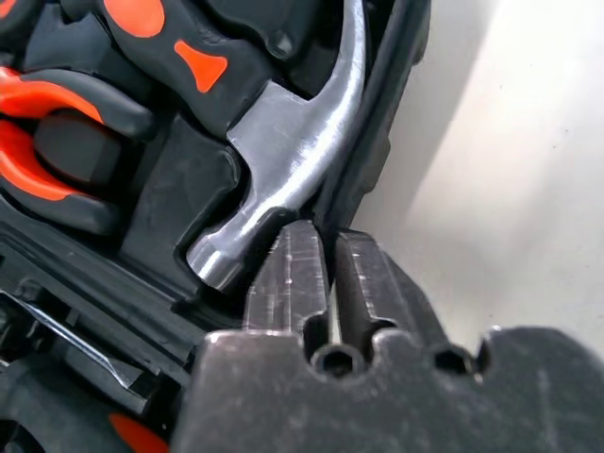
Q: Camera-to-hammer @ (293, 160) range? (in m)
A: 0.112
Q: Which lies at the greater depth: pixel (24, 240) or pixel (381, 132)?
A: pixel (24, 240)
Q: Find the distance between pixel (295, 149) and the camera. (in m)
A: 0.112
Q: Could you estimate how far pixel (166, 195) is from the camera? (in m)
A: 0.123
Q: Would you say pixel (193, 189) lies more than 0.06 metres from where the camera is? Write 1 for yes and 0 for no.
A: 1
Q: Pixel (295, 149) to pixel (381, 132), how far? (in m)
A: 0.026
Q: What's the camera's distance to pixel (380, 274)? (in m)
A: 0.076
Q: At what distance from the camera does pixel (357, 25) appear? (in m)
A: 0.100
